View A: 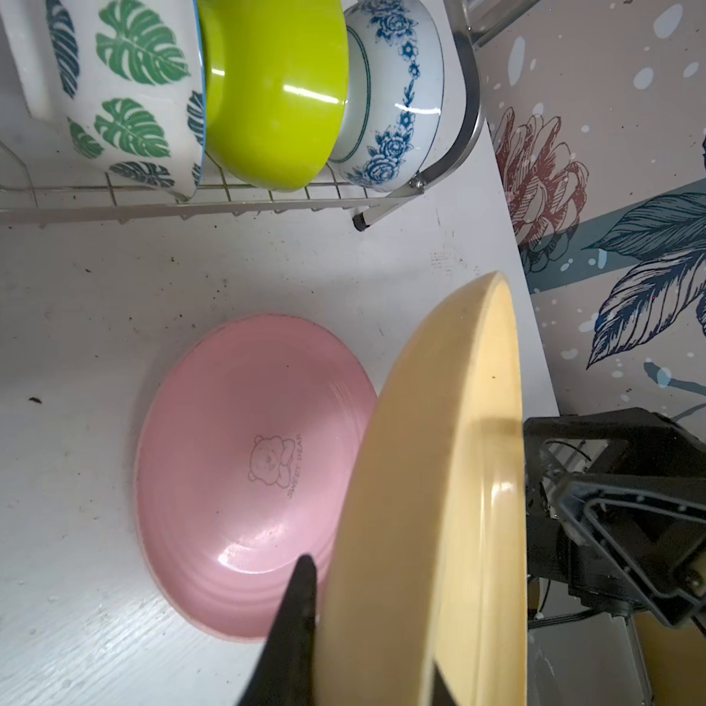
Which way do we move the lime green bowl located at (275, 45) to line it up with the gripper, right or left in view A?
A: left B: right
B
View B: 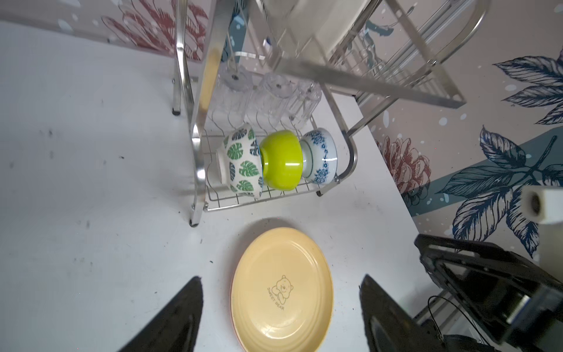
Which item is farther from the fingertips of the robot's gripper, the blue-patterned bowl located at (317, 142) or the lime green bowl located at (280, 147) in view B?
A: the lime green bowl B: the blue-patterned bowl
B
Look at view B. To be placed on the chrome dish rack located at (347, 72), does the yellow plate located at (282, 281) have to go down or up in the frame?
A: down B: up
B
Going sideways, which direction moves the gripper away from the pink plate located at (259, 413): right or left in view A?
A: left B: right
B
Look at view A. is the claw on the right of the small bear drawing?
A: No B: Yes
B
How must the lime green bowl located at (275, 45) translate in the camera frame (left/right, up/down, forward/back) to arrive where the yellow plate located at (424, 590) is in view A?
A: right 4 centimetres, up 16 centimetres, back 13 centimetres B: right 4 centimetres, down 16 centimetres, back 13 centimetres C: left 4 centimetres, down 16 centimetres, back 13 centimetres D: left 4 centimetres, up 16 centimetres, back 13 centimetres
B
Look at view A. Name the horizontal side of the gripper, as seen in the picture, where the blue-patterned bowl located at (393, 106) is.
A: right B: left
A
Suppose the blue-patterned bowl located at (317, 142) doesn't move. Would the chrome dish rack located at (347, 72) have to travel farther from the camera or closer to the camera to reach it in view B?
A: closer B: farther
B
